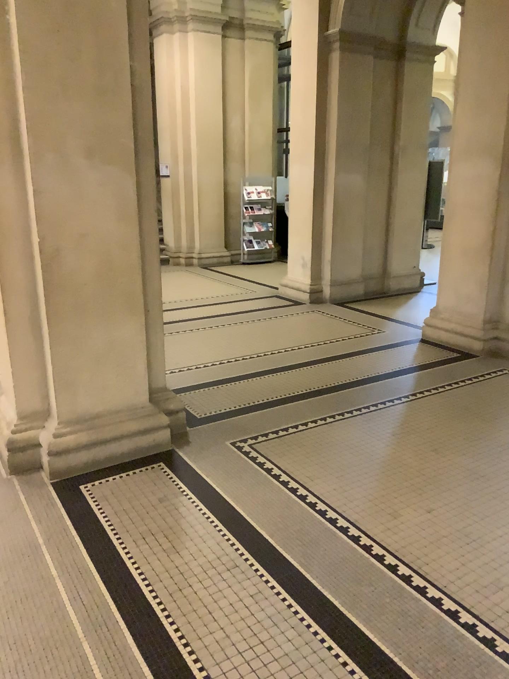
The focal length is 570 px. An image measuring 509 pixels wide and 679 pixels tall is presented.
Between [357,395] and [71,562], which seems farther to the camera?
[357,395]

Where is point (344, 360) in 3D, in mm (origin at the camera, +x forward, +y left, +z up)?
(4996, -806, -254)

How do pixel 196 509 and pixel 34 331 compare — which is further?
pixel 34 331

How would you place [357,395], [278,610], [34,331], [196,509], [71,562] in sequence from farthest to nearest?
[357,395] > [34,331] > [196,509] > [71,562] > [278,610]

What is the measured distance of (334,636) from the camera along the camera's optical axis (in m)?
2.02

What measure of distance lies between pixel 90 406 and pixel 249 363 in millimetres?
1908

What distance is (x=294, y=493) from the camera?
2.94 m

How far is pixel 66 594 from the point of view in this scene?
2230 mm

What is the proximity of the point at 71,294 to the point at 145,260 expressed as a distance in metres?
0.53

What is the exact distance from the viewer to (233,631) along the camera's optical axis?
6.72 ft

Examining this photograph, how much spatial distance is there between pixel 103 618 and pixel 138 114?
252 cm

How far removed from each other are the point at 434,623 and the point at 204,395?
2496mm

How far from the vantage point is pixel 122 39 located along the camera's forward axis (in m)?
2.96

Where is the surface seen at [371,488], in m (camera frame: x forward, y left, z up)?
(2.99, -0.62, -0.82)

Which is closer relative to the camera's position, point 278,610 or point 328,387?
point 278,610

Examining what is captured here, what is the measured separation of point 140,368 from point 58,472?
0.73 meters

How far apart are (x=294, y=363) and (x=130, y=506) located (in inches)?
94.3

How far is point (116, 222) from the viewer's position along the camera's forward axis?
122 inches

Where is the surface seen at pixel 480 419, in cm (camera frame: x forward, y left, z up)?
(386, -154, -59)

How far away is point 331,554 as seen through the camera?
2.47 meters

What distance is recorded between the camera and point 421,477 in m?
3.09

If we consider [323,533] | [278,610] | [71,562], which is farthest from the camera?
[323,533]

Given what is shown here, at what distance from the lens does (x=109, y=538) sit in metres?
2.58
